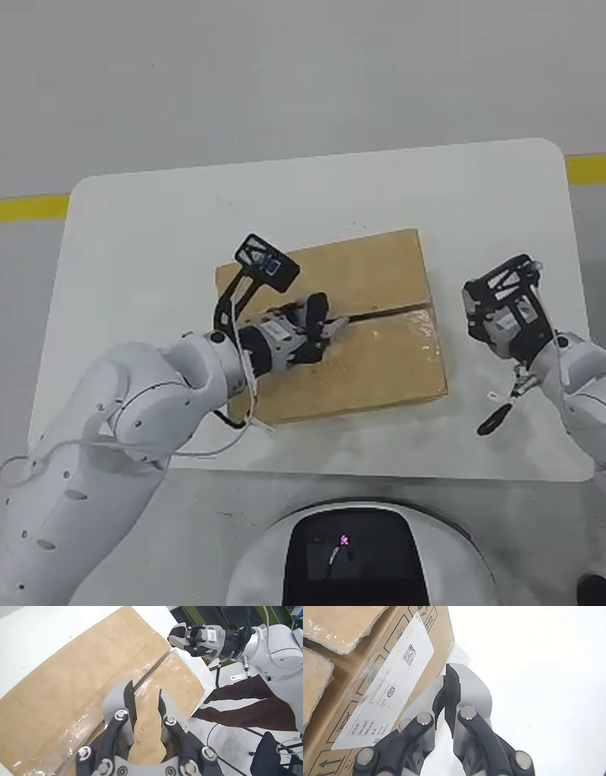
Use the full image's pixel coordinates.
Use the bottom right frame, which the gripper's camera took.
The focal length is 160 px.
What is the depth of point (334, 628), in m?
0.112
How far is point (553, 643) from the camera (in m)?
0.251
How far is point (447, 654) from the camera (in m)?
0.262
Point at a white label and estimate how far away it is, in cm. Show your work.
Pixel: (387, 682)
Edges: (353, 748), (427, 633)
Size in the image = √((427 - 353)² + (748 - 633)²) = 137 px
True size ≈ 12.9 cm
Distance = focal length · true size / size in the image = 160 · 12.9 / 137 = 15.1 cm
